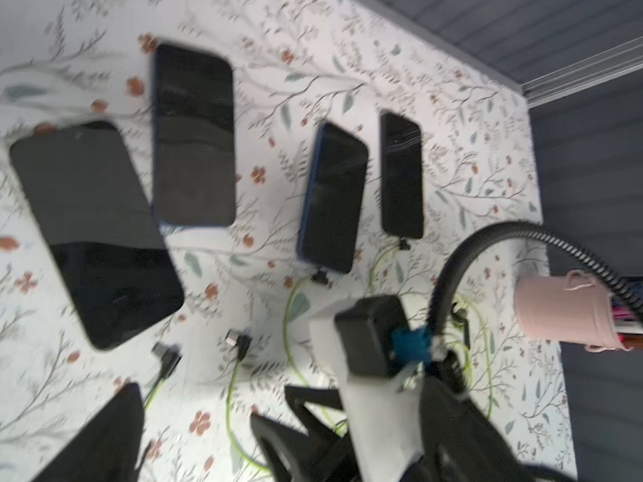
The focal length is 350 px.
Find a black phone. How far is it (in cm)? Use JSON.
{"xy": [401, 192], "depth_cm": 43.5}
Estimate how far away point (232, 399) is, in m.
0.288
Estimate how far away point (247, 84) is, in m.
0.344
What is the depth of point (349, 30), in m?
0.438
